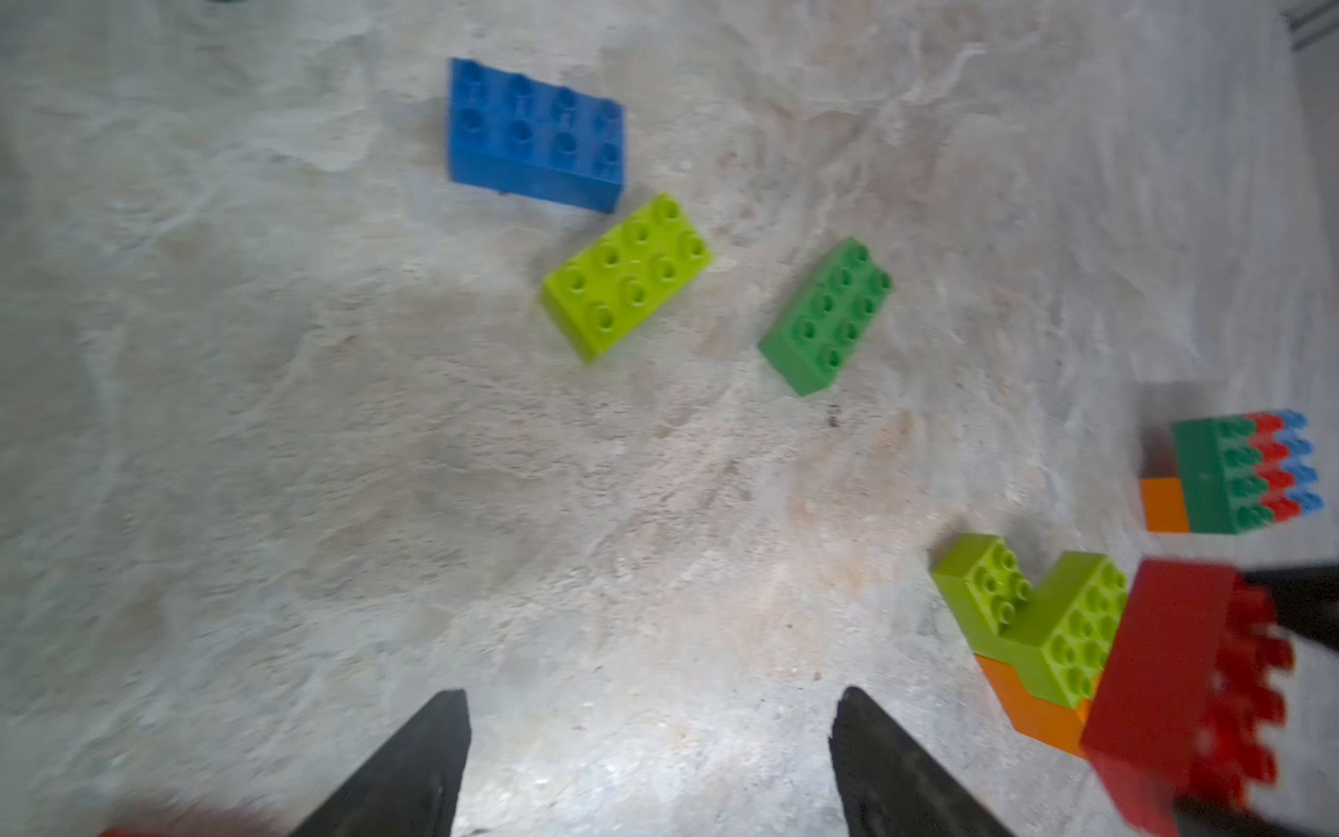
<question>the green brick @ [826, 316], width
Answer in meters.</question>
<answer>0.03</answer>
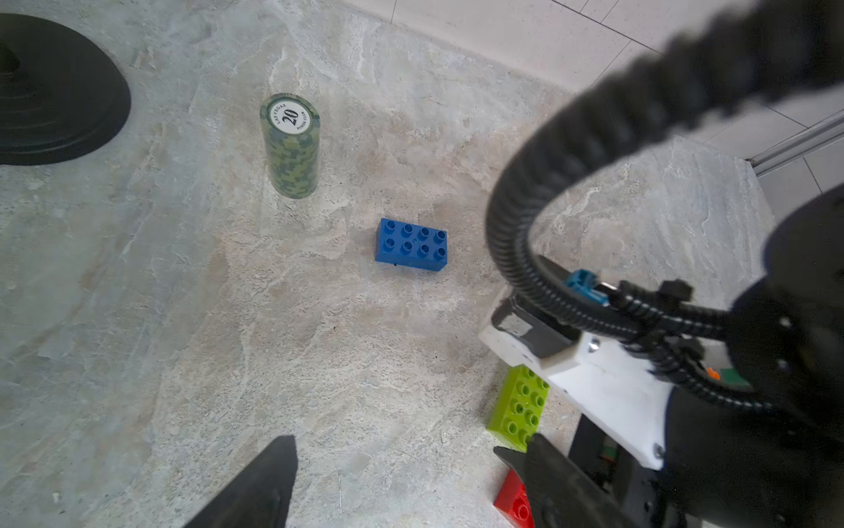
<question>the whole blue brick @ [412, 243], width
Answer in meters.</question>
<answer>0.03</answer>
